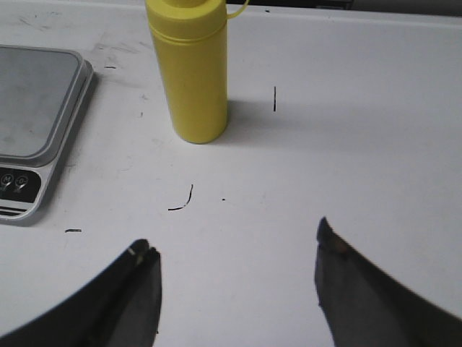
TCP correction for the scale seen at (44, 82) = left 203 mm and up 19 mm
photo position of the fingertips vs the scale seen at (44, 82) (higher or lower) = lower
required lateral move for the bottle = left
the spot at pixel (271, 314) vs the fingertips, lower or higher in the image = lower
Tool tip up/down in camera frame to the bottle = up
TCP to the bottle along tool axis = 178 mm
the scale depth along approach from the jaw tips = 291 mm
